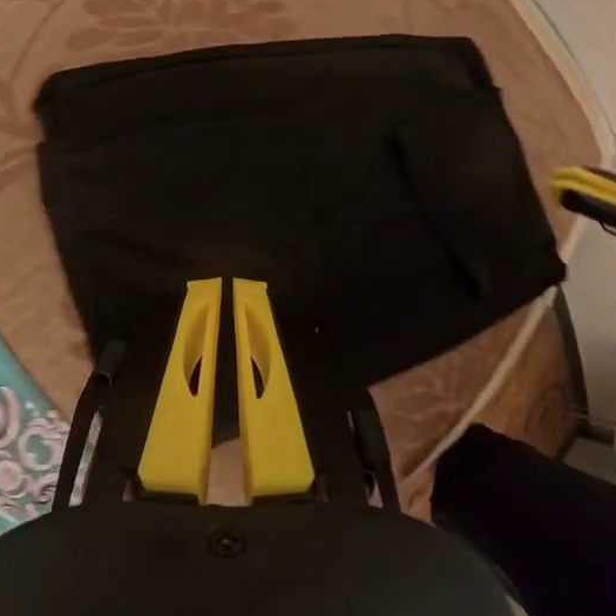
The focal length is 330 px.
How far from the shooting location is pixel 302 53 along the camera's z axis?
1.073 feet

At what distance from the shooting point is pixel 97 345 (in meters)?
0.262

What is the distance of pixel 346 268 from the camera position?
13.36 inches

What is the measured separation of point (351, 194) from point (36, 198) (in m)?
0.326

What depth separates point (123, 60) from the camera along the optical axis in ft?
0.871

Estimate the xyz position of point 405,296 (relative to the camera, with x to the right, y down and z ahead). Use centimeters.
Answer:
(10.7, -1.2, 36.1)

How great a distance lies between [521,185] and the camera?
17.02 inches

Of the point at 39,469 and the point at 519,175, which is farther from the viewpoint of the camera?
the point at 519,175

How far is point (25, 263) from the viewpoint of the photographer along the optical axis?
237 millimetres

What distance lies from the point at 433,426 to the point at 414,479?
0.220 ft

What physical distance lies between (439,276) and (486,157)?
19.8cm

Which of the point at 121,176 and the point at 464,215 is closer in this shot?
the point at 121,176

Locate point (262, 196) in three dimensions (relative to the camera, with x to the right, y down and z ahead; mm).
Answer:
(-42, -108, 308)

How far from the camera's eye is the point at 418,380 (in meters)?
0.368

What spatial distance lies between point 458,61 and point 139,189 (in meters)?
0.497

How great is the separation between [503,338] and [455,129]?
281 millimetres

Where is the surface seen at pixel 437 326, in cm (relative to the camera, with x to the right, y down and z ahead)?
(14.9, 2.2, 37.3)

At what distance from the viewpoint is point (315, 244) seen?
328mm

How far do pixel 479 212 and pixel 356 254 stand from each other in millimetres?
199

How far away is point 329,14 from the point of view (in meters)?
0.353

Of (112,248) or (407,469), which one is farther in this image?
(407,469)
